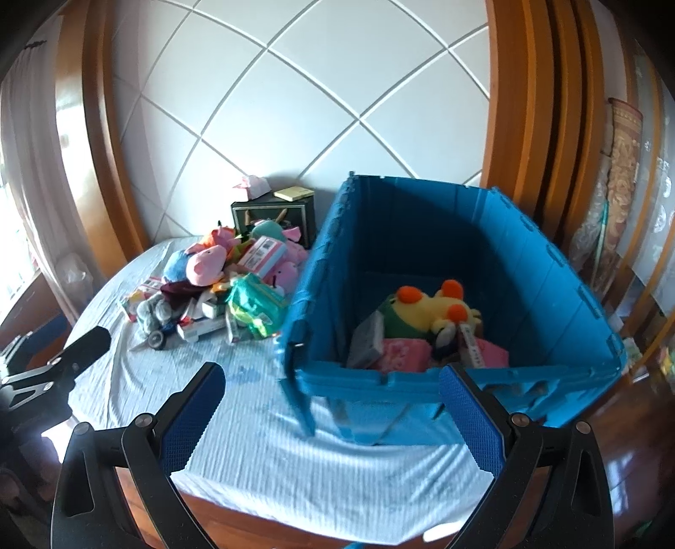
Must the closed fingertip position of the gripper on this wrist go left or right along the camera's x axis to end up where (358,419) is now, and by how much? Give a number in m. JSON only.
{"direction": "right", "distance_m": 0.030}

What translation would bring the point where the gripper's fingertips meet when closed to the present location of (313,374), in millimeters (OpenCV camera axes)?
(-17, 32, 69)

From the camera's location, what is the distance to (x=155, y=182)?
899 mm

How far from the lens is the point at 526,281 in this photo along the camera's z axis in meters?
0.40

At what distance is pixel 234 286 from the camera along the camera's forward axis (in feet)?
1.91

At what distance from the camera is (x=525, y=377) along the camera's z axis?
0.17 m

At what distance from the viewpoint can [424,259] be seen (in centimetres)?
71.9

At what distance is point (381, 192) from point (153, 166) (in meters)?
0.99

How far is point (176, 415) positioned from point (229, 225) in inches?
42.25

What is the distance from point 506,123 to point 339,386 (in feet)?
2.82

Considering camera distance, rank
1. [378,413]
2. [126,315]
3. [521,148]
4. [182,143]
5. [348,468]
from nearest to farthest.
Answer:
[378,413] < [348,468] < [521,148] < [126,315] < [182,143]

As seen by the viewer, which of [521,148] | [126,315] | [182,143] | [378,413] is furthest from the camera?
[182,143]

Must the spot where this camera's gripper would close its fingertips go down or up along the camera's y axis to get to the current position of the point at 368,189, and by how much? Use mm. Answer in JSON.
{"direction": "up", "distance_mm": 288}

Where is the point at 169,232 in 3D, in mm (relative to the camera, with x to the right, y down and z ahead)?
(-799, -270, 1064)

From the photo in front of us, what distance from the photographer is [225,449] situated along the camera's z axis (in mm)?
387

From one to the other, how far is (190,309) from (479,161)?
103.7 cm

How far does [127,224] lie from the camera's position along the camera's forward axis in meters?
0.93

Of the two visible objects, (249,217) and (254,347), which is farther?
(249,217)

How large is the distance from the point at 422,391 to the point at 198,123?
1.07 m

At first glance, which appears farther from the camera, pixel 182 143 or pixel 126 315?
pixel 182 143

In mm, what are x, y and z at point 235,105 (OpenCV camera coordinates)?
(-347, -641, 705)

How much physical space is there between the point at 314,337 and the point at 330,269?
10.3 cm

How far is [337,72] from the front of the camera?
0.62m

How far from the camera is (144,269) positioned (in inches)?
34.14

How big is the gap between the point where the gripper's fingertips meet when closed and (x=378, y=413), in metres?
0.18

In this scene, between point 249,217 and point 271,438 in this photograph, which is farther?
point 249,217

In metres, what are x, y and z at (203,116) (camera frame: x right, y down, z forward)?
(-0.485, -0.639, 0.726)
